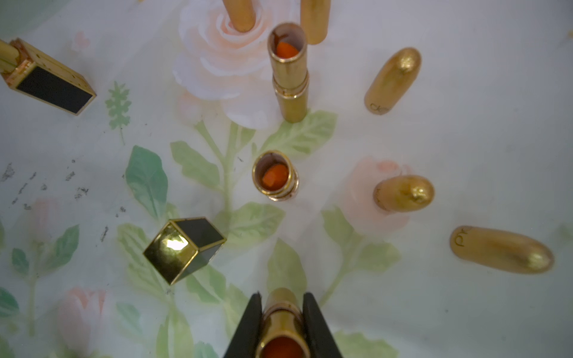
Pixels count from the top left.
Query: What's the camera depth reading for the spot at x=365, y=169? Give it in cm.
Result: Approximately 13.1cm
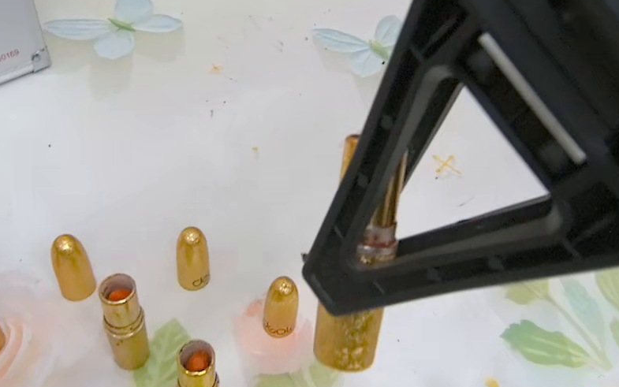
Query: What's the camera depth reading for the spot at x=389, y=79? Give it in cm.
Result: Approximately 11.7cm
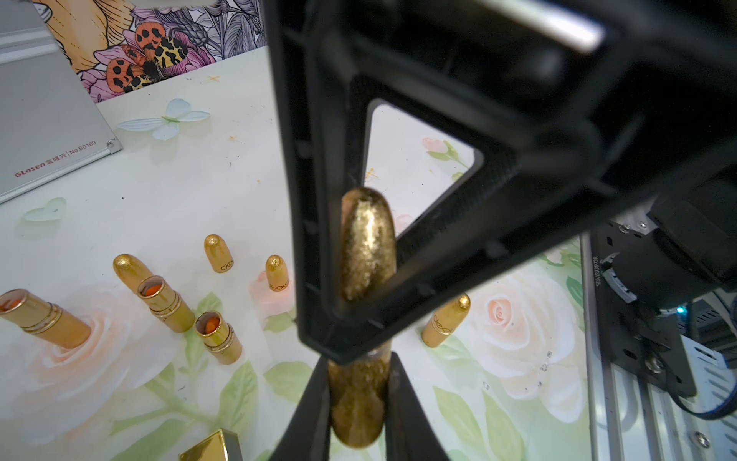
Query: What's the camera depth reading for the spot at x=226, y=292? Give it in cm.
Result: Approximately 24.6cm
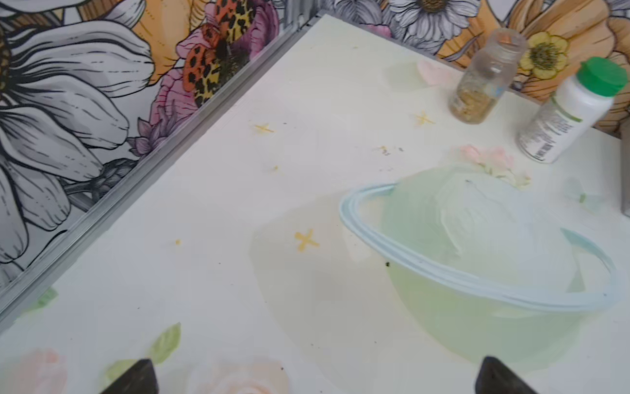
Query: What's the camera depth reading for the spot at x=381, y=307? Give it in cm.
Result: Approximately 28.0cm
